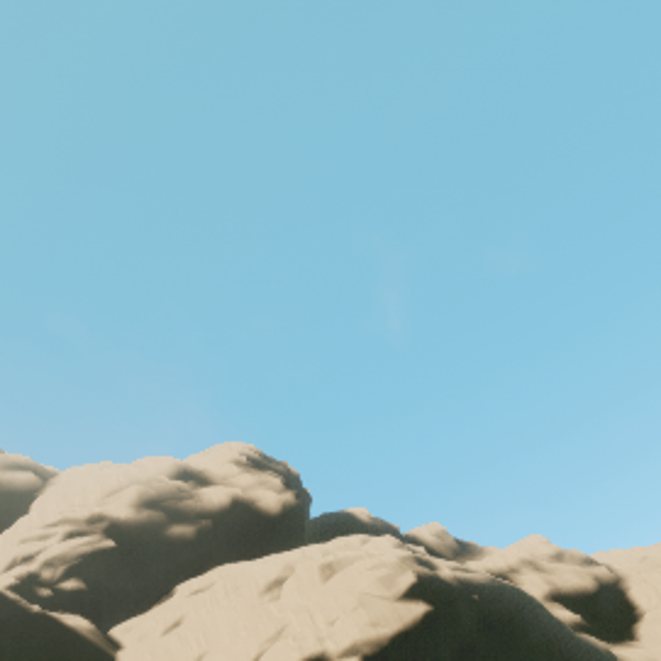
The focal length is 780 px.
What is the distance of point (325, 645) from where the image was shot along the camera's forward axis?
47.5 meters

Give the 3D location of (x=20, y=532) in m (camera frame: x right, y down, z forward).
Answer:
(-25.36, 17.51, 68.16)

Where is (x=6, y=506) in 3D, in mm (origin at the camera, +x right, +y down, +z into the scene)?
(-31753, 18404, 82493)

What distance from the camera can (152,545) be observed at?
225 feet

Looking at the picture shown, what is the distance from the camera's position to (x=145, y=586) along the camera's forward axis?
219ft

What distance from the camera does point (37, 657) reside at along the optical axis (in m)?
54.8

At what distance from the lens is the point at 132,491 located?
242 ft

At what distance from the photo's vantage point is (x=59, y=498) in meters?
76.9

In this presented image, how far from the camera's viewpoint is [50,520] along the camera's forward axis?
223 feet

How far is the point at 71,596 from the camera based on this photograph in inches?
2403

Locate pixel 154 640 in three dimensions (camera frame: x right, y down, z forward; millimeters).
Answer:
(-12589, 22440, 55458)

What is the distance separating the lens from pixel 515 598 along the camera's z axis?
5778 centimetres
